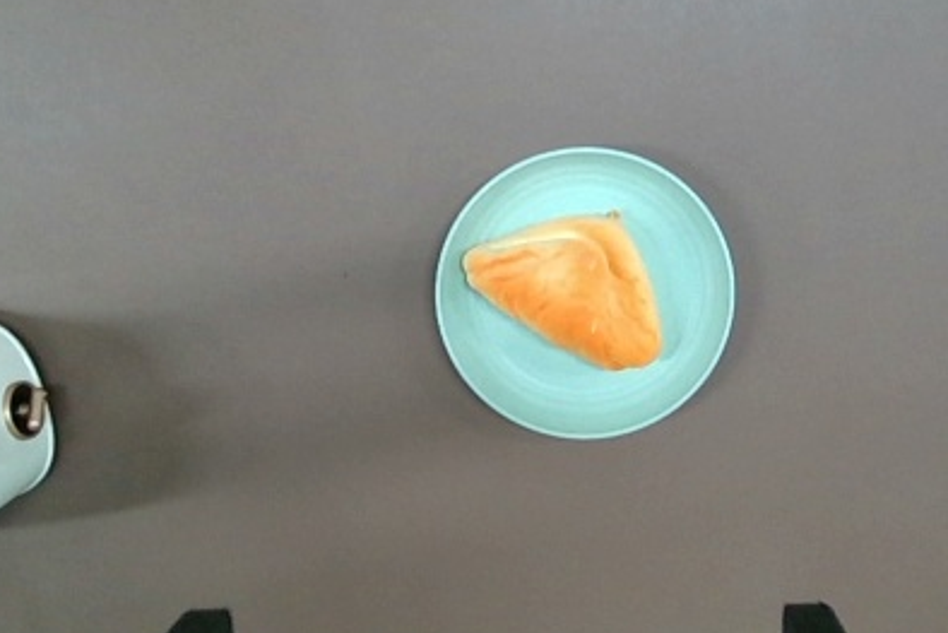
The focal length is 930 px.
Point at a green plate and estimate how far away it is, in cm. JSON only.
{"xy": [547, 388], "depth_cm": 64.3}
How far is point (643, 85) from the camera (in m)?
0.613
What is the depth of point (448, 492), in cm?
67.3
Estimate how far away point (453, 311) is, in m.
0.628
